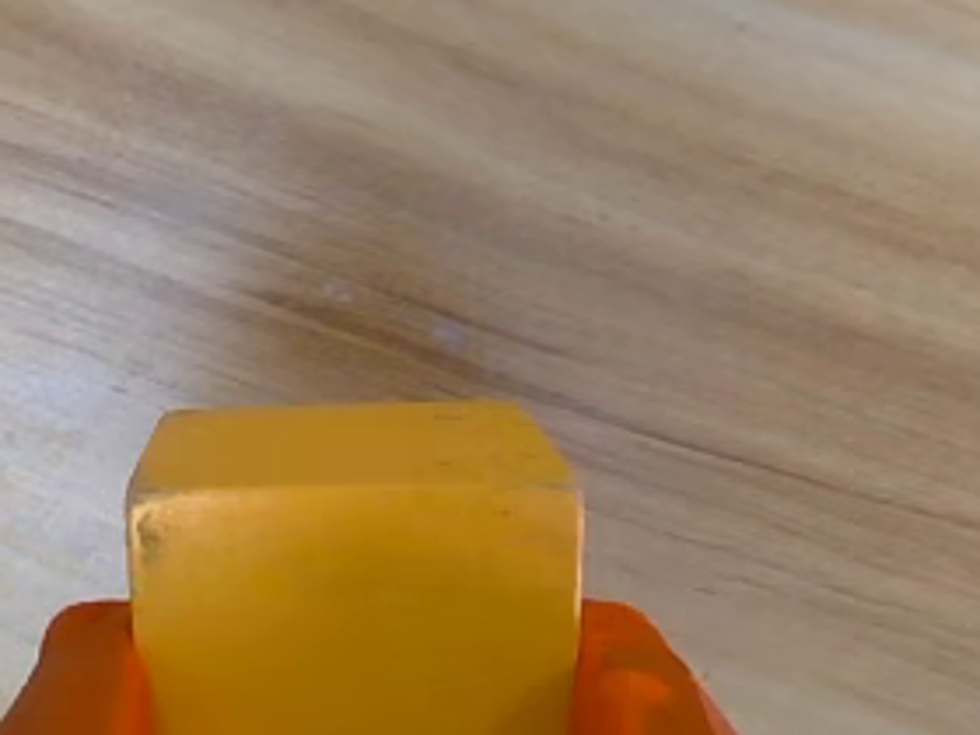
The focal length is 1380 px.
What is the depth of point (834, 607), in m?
0.228
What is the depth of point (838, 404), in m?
0.217
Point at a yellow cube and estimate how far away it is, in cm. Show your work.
Location: (351, 572)
Edge pixels: (136, 642), (574, 634)
Size in pixels = sqrt((574 - 136)^2 + (642 - 634)^2) = 438 px
Actual size ≈ 4.1 cm
Depth = focal length * actual size / size in pixels = 1380 * 4.1 / 438 = 12.9 cm
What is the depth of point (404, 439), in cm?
13.8
